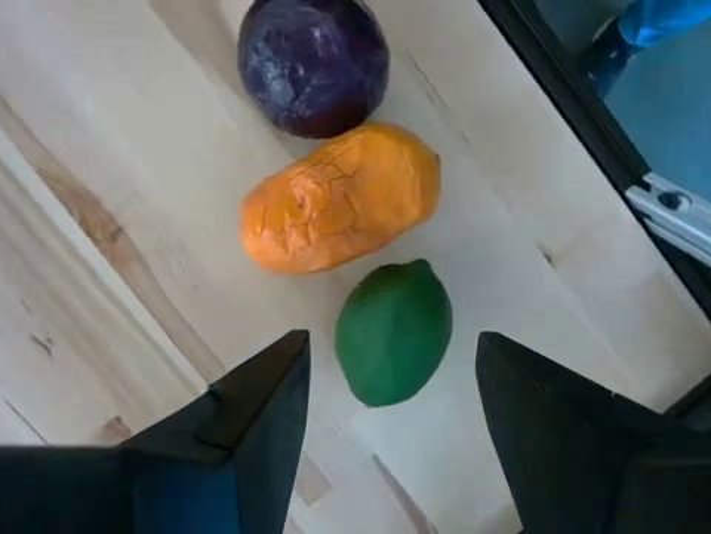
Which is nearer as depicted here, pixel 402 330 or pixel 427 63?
pixel 402 330

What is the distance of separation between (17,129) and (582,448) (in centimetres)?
26.8

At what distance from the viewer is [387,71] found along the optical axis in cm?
20.5

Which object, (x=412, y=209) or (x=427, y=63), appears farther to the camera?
(x=427, y=63)

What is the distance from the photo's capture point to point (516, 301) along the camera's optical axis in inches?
9.68

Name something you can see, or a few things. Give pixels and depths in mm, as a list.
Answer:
- orange fruit [336,199]: 184 mm
- purple fruit [313,63]: 184 mm
- green lime [391,333]: 199 mm

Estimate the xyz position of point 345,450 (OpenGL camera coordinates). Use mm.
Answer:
(-5, -93, -243)

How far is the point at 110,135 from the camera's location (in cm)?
23.1

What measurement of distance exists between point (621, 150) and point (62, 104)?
278mm

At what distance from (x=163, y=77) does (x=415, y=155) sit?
0.132 meters

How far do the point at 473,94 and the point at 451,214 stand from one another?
0.201 feet

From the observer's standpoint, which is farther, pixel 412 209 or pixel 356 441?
pixel 356 441

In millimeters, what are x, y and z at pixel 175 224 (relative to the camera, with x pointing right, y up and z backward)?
(-88, 20, -234)

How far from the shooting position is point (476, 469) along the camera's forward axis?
248 mm

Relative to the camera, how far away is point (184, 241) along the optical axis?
23.4 centimetres

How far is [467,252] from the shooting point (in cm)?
24.3

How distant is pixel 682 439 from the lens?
6.1 centimetres

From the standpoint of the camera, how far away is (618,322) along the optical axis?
0.250 metres
